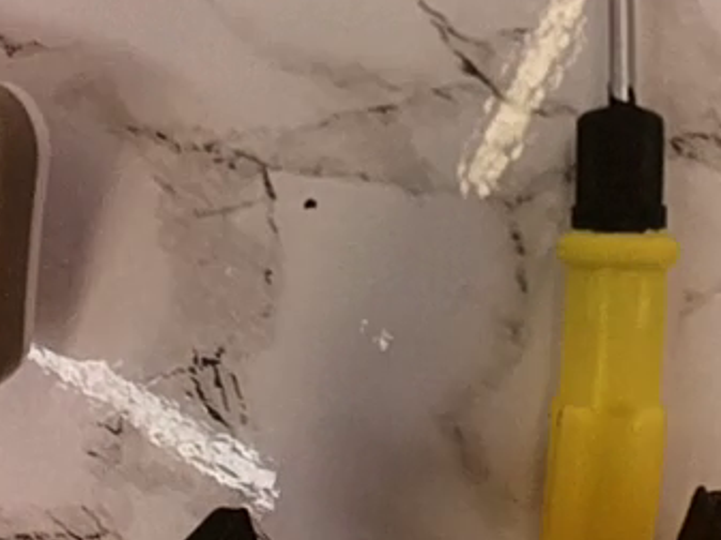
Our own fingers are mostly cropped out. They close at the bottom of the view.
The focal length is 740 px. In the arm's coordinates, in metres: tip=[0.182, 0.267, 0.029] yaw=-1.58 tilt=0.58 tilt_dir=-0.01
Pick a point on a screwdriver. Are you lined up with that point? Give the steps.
Screwdriver: at (615, 249)
Where the gripper would land: (467, 494)
Offset right in the image ≈ 0.022 m
Offset up in the image ≈ 0.040 m
Image right, in the arm's axes = (cos(yaw), sin(yaw)) = (cos(-1.58), sin(-1.58)) = (-0.009, -1.000)
Image up, in the arm's axes = (-sin(yaw), cos(yaw)) = (1.000, -0.009)
Move = offset right × image right + offset up × image up = 0.022 × (-0.009, -1.000) + 0.040 × (1.000, -0.009) = (0.040, -0.022) m
New position = tip + move = (0.182, 0.267) + (0.040, -0.022) = (0.222, 0.245) m
Distance to move = √(0.040² + (-0.022)²) = 0.046 m
Lined up (within 0.02 m)? 0.046 ≥ 0.02, so no
